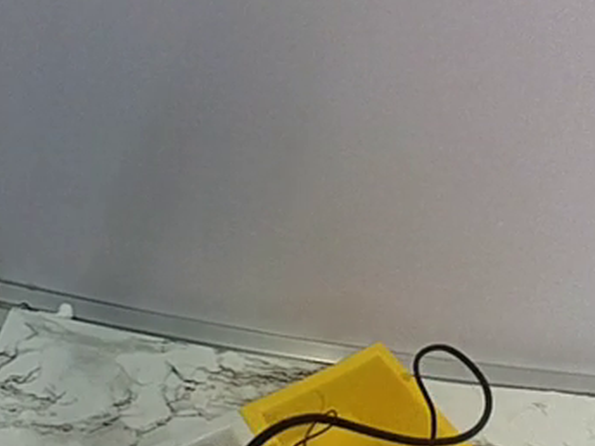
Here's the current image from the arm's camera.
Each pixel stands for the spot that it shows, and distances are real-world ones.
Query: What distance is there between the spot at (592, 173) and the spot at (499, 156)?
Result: 7.6 centimetres
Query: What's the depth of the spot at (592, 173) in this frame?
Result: 38.4 centimetres
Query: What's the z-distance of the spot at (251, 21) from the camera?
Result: 33.1 centimetres
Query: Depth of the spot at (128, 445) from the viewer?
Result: 39.4 centimetres
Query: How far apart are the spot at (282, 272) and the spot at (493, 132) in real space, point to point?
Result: 19.6 centimetres
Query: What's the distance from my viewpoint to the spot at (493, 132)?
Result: 36.9 centimetres
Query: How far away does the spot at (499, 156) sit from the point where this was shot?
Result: 38.1 centimetres
